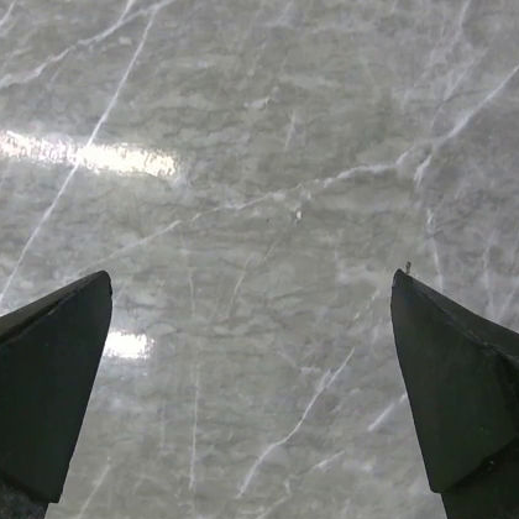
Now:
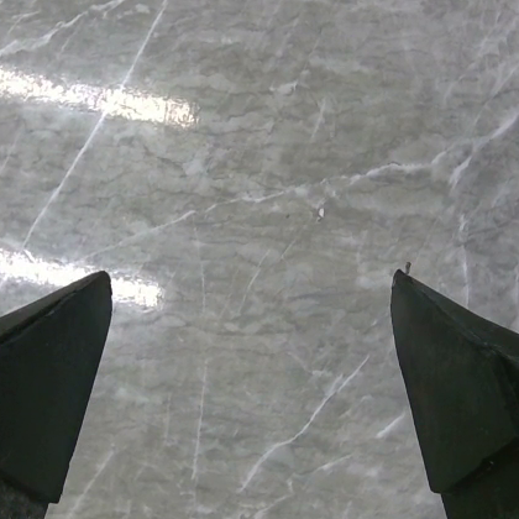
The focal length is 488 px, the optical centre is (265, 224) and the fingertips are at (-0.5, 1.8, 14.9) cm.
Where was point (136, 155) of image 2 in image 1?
[123, 172]
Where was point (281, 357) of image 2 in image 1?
[270, 357]
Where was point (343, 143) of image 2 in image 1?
[314, 150]
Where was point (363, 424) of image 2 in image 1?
[354, 418]
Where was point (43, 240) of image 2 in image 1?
[37, 258]
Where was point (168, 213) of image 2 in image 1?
[156, 224]
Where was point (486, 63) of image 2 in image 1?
[436, 72]
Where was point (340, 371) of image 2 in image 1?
[328, 366]
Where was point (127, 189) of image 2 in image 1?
[116, 204]
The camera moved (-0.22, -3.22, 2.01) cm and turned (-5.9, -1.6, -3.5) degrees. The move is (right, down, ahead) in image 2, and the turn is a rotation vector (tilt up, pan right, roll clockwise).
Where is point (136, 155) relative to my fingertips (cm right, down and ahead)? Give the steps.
In image 1: (123, 172)
Lens distortion: small
With the camera's turn undone = (123, 172) rotated by (5.9, 1.6, 3.5) degrees = (140, 113)
Shift in y = 113 - 155 = -42 px
Pixels from centre = 113 - 224 = -111 px
Depth = (focal length · move down - pixels from centre · move ahead) / shift = (488 · (-3.22) - (-111) · 2.01) / (-42) = (-1571.36 - (-223.11)) / (-42) = -1348.25 / (-42) = 32.1 cm
Right of the camera = (x - centre x) · depth / focal length = (136 - 265) · 32.1 / 488 = -8.5 cm
Down from the camera = (y - centre y) · depth / focal length = (155 - 224) · 32.1 / 488 = -4.5 cm
From the fingertips = (right, down, depth) - fingertips = (-8.5, -4.5, 32.1) - (-0.5, 1.8, 14.9) = (-8.0, -6.3, 17.2) cm
Is that point where the fingertips would close? no
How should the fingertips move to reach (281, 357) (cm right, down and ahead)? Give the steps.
In image 1: (270, 357)
Lens distortion: small
With the camera's turn undone = (270, 357) rotated by (5.9, 1.6, 3.5) degrees = (277, 305)
Shift in y = 305 - 357 = -52 px
Pixels from centre = 305 - 224 = 81 px
Depth = (focal length · move down - pixels from centre · move ahead) / shift = (488 · (-3.22) - 81 · 2.01) / (-52) = (-1571.36 - 162.81) / (-52) = -1734.17 / (-52) = 33.3 cm
Right of the camera = (x - centre x) · depth / focal length = (281 - 265) · 33.3 / 488 = 1.1 cm
Down from the camera = (y - centre y) · depth / focal length = (357 - 224) · 33.3 / 488 = 9.1 cm
From the fingertips = (right, down, depth) - fingertips = (1.1, 9.1, 33.3) - (-0.5, 1.8, 14.9) = (1.6, 7.3, 18.4) cm
Is that point where the fingertips would close? no
